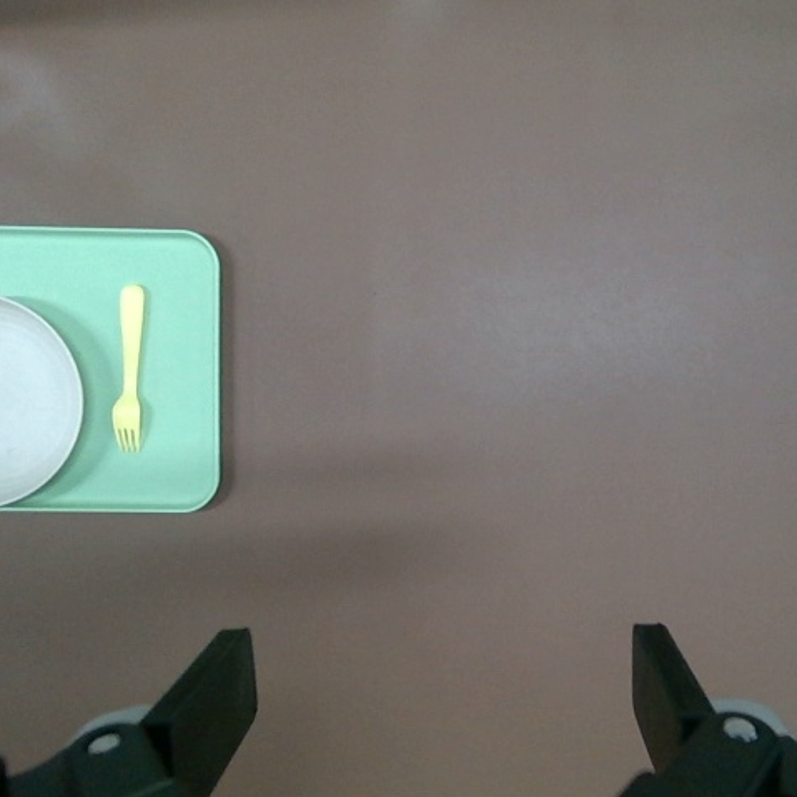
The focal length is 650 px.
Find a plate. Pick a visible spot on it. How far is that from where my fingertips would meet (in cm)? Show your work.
Where the fingertips would meet: at (444, 636), depth ≈ 16.4 cm
Plate: at (9, 401), depth ≈ 59.9 cm
Forward = object depth - fingertip depth = 59.9 - 16.4 = 43.5 cm
Right of the fingertips ≈ -43.8 cm
Down from the fingertips ≈ -6.0 cm
Straight-line distance = √(forward² + right² + down²) = √(43.5² + (-43.8)² + (-6.0)²) = 62.0 cm
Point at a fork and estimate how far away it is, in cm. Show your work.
Pixel: (127, 368)
Edges: (125, 451), (131, 285)
Size in the image = √((131 - 125)² + (451 - 285)²) = 166 px
Actual size ≈ 15.7 cm
Depth = focal length · actual size / size in the image = 650 · 15.7 / 166 = 61.5 cm
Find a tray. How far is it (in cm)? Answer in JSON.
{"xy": [175, 268], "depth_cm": 60.2}
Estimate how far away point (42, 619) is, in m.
0.612
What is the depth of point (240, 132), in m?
0.602
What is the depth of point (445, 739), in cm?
63.0
